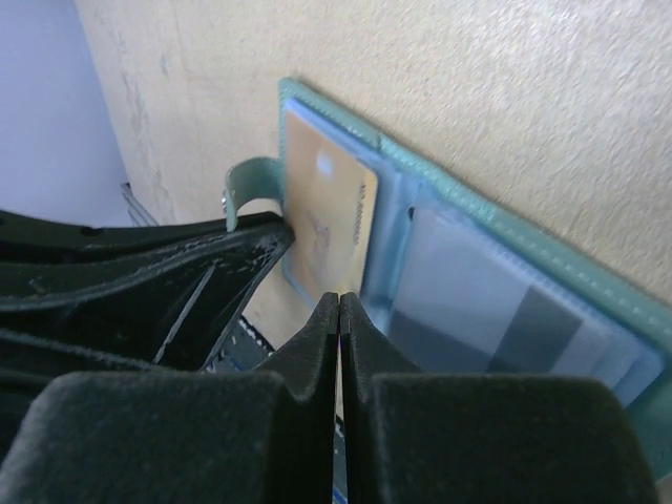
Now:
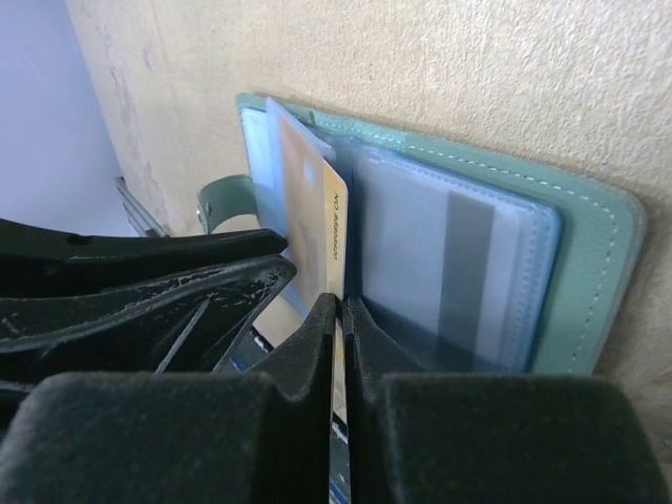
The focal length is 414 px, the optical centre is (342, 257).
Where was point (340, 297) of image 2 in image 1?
moved
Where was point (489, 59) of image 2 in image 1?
[574, 79]
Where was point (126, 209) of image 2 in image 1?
[131, 215]
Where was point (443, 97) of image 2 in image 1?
[513, 117]
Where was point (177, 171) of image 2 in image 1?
[191, 180]
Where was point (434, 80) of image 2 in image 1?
[503, 99]
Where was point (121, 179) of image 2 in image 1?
[127, 185]
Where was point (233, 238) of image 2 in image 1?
moved
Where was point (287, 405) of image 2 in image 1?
on the gripper
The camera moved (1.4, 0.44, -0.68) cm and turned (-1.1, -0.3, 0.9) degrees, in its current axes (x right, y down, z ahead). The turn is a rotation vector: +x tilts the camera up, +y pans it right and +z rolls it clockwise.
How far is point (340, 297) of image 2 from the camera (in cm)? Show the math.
In image 1: it moved, so can't triangulate
Estimated depth ~ 14.4 cm
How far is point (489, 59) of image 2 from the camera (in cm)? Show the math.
In image 1: (574, 79)
Lens distortion: small
Corrected for the turn = (574, 79) rotated by (1.1, 0.3, -0.9) degrees = (576, 65)
Parallax in x = 576 - 489 = 87 px
Pixels from centre = 576 - 342 = 234 px
Depth = (focal length * move right - pixels from centre * move ahead) / parallax = (414 * 1.4 - 234 * (-0.68)) / 87 = (579.6 - (-159.12)) / 87 = 738.72 / 87 = 8.5 cm
